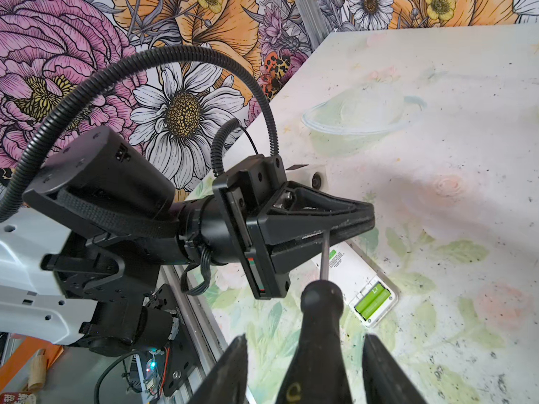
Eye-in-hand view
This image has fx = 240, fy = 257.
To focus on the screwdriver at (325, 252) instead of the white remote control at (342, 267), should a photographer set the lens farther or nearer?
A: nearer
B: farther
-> A
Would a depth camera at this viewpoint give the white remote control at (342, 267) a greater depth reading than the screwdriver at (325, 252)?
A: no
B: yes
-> B
